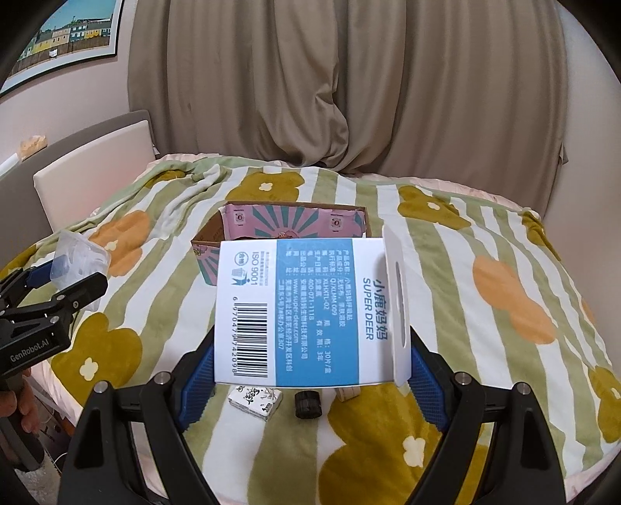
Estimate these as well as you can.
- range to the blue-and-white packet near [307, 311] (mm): 93
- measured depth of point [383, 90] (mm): 654
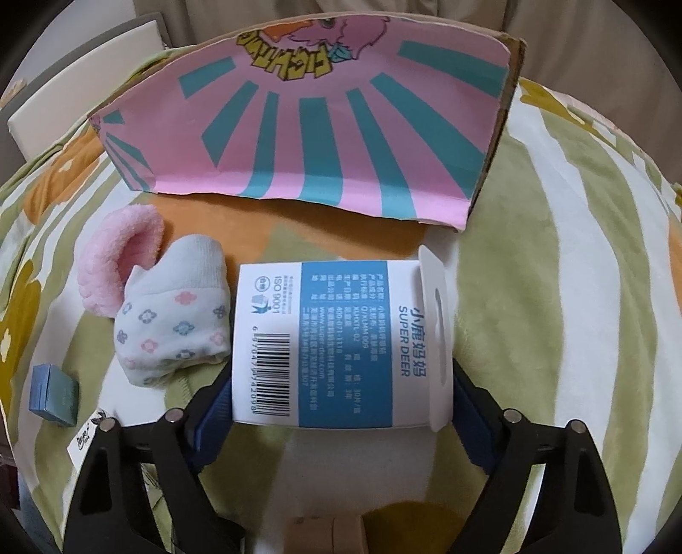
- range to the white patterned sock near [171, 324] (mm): 93
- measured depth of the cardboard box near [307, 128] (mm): 101
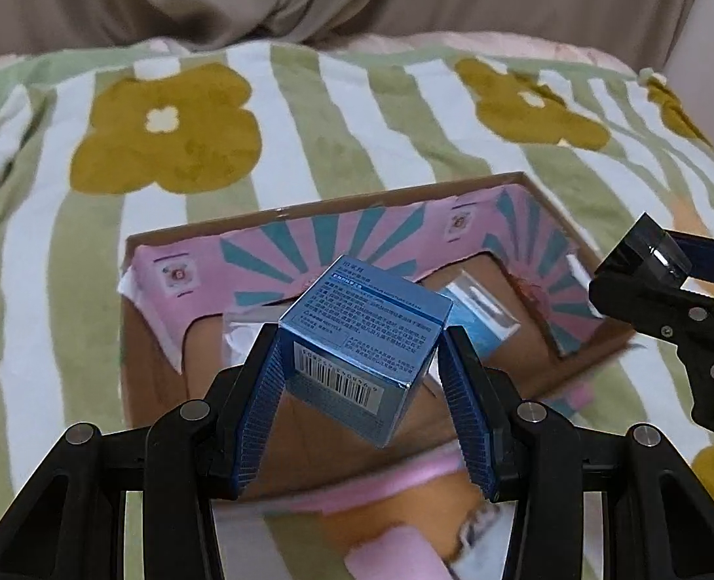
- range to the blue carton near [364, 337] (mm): 105
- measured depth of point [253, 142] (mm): 451
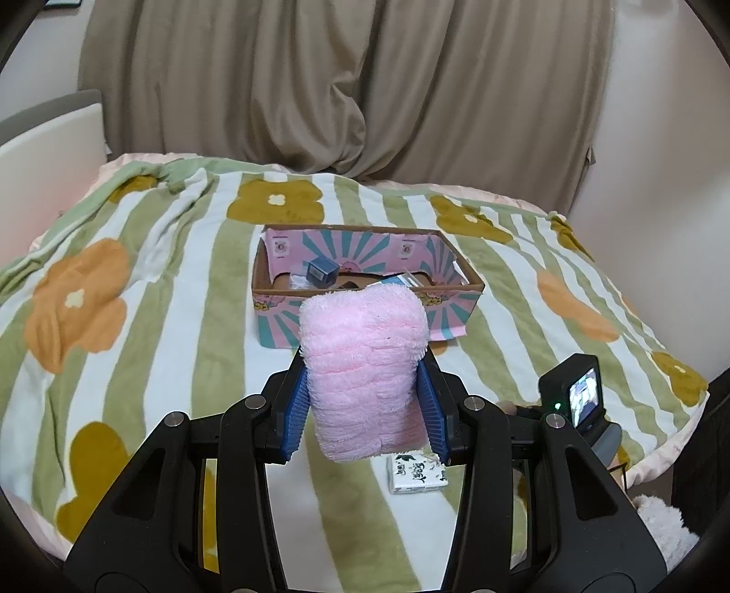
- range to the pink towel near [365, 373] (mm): 96
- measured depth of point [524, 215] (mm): 982
